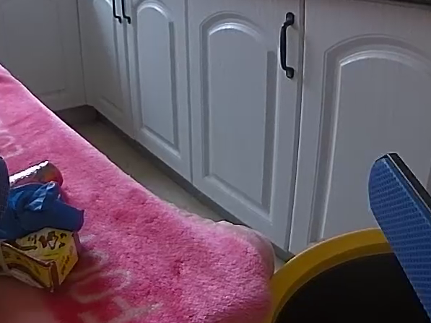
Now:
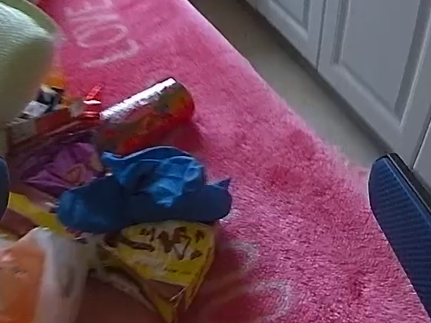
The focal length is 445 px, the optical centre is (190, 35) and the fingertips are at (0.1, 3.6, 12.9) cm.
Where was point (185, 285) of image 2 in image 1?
[56, 261]
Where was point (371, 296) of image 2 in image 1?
[187, 273]
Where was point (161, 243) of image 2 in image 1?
[40, 243]
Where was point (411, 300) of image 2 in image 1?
[217, 274]
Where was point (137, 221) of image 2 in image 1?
[25, 232]
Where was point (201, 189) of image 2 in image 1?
[61, 206]
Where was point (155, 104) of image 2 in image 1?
[34, 175]
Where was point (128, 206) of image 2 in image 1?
[19, 221]
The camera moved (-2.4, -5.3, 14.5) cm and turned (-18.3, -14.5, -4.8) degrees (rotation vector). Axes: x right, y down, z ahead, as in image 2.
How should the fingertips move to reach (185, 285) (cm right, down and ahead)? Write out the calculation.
Match in image 1: (56, 261)
Lens distortion: noticeable, but triangulation still works here
With the camera's turn undone = (56, 261) rotated by (18.3, 14.5, 4.8) degrees = (170, 91)
Disparity in y = 91 - 285 = -194 px
Pixels from centre = 91 - 35 = 56 px
Depth = (focal length · move down - pixels from centre · move ahead) / disparity = (445 · (-5.3) - 56 · 14.5) / (-194) = (-2358.5 - 812) / (-194) = -3170.5 / (-194) = 16.3 cm
Right of the camera ≈ -0.2 cm
Down from the camera ≈ 10.4 cm
Offset = (right, down, depth) - fingertips = (-0.2, 10.4, 16.3) - (0.1, 3.6, 12.9) = (-0.3, 6.8, 3.4) cm
Between the fingers? no
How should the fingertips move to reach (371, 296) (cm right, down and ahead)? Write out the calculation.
Match in image 1: (187, 273)
Lens distortion: too large to triangulate
Depth ≈ 18.0 cm
Right of the camera ≈ 9.1 cm
Down from the camera ≈ 13.0 cm
Offset = (right, down, depth) - fingertips = (9.1, 13.0, 18.0) - (0.1, 3.6, 12.9) = (9.0, 9.4, 5.1) cm
Between the fingers? no
